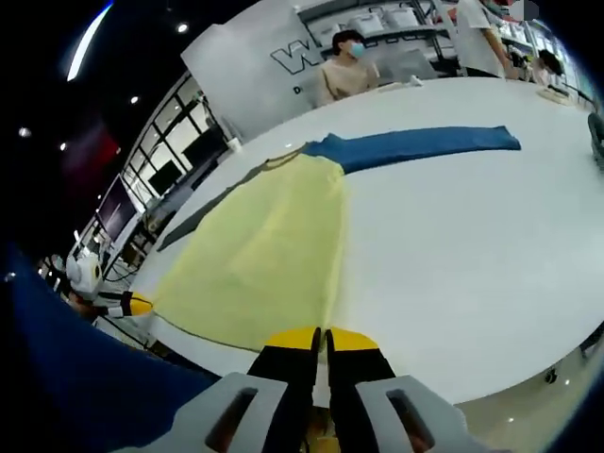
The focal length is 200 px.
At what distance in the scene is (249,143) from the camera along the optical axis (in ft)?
3.62

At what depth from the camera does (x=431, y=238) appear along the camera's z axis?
0.15 meters

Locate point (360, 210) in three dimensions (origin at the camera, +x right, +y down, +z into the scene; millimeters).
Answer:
(52, -29, 219)

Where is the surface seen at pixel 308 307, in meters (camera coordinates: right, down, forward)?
(-0.005, 0.057, 0.155)

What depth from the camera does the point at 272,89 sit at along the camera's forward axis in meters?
2.11

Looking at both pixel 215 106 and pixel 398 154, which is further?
pixel 215 106

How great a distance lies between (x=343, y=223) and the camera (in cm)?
21.1

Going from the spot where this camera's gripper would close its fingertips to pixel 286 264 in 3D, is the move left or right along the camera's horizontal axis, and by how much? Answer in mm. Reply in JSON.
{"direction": "left", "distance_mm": 39}

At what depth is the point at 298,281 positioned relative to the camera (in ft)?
0.58

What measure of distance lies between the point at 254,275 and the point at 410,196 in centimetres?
19.1

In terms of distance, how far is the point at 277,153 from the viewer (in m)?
0.57

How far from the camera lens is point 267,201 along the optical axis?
328mm

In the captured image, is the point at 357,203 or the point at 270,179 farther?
the point at 270,179

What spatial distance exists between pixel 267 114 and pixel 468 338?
9.668ft

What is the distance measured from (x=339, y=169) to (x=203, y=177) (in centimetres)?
251.1

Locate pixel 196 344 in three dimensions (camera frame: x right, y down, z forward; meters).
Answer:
(-0.133, 0.124, 0.175)

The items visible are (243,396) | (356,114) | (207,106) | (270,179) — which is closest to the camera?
(243,396)

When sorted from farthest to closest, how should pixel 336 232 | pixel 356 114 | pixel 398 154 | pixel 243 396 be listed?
pixel 356 114 → pixel 398 154 → pixel 336 232 → pixel 243 396

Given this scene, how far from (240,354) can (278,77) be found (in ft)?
9.56

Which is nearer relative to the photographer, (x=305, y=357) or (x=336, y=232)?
(x=305, y=357)

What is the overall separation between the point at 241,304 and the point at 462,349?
7.77 inches

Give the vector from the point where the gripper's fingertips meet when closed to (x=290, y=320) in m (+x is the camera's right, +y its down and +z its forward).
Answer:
(-0.031, 0.013, 0.025)

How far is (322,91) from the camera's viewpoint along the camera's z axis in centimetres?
119.0

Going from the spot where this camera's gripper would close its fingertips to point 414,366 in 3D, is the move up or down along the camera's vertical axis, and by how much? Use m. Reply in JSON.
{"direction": "down", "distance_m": 0.026}

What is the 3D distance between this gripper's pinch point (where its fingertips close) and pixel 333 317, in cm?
1.9

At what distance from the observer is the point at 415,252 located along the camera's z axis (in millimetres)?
151

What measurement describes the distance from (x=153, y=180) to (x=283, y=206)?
3.06m
